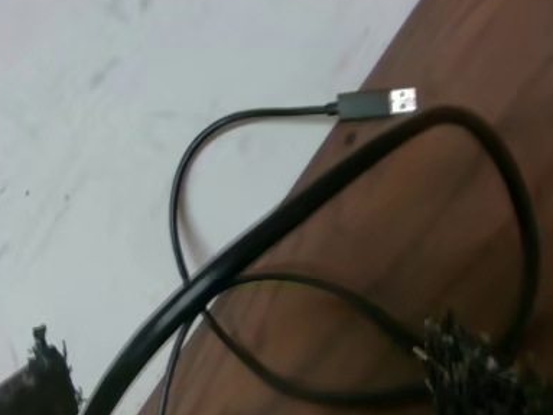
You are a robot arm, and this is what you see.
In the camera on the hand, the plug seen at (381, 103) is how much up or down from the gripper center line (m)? up by 0.016 m
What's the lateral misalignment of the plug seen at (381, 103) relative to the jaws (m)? right by 0.085 m
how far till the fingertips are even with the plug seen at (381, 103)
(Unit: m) 0.206 m
